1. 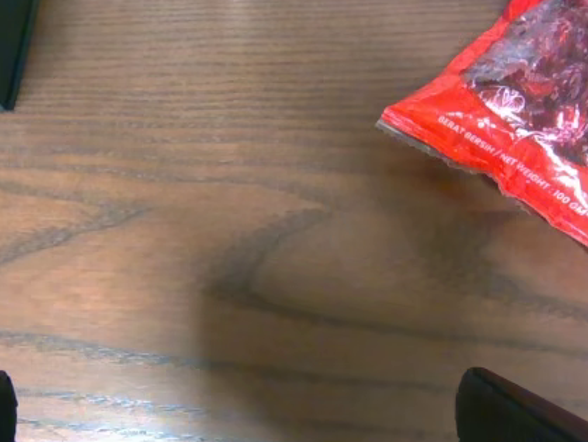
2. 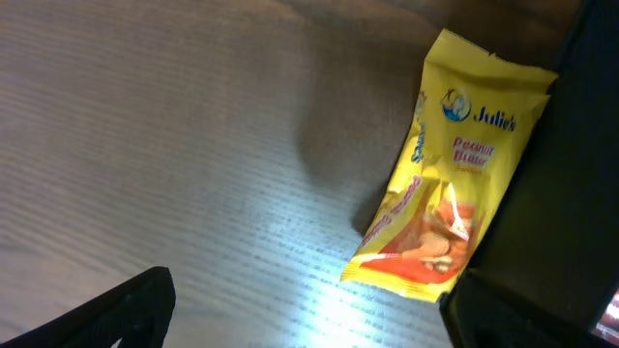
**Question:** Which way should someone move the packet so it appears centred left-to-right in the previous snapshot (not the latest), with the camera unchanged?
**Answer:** left

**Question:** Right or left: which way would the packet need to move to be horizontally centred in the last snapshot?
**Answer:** left

